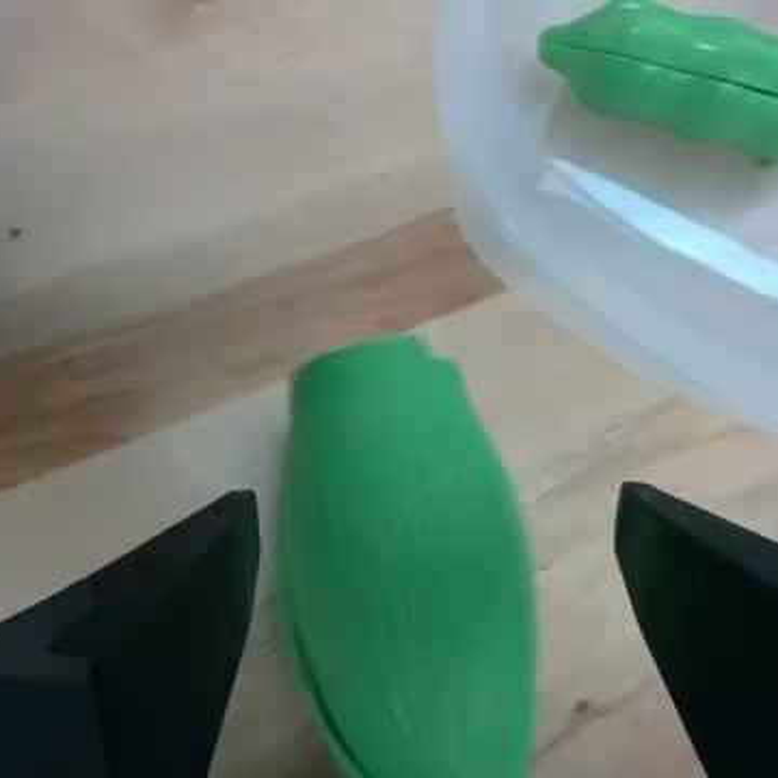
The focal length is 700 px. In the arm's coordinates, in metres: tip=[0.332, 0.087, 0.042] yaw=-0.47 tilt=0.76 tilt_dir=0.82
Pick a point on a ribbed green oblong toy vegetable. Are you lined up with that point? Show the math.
Ribbed green oblong toy vegetable: pixel (403, 562)
Where the gripper would land if lowered straight down: (422, 525)
Offset right in the picture ≈ -0.004 m
Offset up in the picture ≈ -0.006 m
Picture right, in the arm's axes = (cos(yaw), sin(yaw)) = (cos(-0.47), sin(-0.47)) = (0.892, -0.453)
Picture up, in the arm's axes = (-sin(yaw), cos(yaw)) = (0.453, 0.892)
Move = offset right × picture right + offset up × picture up = -0.004 × (0.892, -0.453) + (-0.006) × (0.453, 0.892) = (-0.006, -0.004) m
Target = tip + move = (0.332, 0.087) + (-0.006, -0.004) = (0.326, 0.083) m
Distance to move = √((-0.006)² + (-0.004)²) = 0.007 m
Lined up (within 0.02 m)? 0.007 < 0.02, so yes
